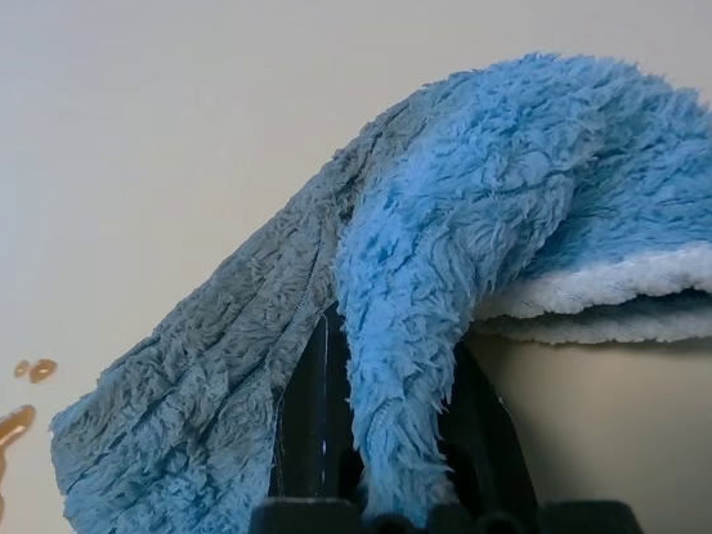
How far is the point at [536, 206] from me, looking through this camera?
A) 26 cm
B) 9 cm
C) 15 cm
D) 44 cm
B) 9 cm
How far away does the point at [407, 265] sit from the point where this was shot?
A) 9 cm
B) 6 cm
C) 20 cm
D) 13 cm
A) 9 cm
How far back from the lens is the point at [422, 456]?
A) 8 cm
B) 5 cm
A) 8 cm
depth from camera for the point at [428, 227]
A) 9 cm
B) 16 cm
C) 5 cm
A) 9 cm
